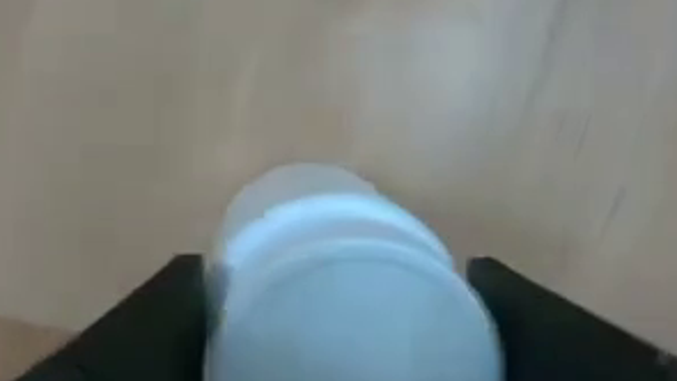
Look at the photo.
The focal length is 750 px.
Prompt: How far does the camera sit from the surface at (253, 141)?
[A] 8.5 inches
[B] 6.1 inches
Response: B

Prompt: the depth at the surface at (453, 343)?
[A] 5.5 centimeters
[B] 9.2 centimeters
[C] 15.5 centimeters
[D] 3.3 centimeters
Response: B

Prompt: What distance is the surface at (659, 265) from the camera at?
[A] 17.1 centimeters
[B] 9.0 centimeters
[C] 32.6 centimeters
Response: A

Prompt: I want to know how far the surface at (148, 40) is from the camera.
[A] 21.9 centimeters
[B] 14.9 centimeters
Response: B

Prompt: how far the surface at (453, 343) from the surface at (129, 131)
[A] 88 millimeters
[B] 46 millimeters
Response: A

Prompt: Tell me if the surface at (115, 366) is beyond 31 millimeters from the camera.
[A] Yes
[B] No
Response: A

